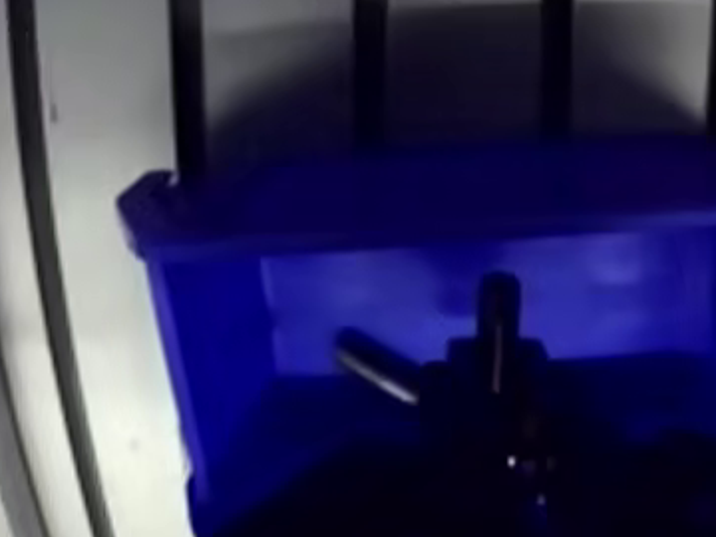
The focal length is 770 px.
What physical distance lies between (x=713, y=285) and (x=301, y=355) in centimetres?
12.7

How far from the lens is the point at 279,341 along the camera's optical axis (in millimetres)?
225

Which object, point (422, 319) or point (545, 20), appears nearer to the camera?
point (545, 20)

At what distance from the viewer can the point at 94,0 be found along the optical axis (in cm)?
19.4

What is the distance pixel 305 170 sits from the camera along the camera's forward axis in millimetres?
189

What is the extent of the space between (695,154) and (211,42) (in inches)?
5.10

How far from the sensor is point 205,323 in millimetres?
194

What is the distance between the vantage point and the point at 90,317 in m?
0.228

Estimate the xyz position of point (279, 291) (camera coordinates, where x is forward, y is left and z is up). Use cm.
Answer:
(22.0, 2.3, -0.7)

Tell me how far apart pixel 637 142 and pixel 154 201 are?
12.4 cm

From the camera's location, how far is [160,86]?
202 mm

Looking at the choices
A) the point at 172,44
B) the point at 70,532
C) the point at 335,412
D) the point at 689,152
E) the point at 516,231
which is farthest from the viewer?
the point at 70,532

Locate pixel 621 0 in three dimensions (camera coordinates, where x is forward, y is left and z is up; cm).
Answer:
(19.0, -7.2, 7.3)

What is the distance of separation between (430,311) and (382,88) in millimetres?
65

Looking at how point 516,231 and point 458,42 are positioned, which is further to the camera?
point 458,42

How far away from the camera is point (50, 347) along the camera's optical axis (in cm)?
23.4

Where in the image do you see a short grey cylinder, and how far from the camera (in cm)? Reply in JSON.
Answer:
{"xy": [368, 364], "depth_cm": 22.2}

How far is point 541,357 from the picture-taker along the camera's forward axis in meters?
0.168
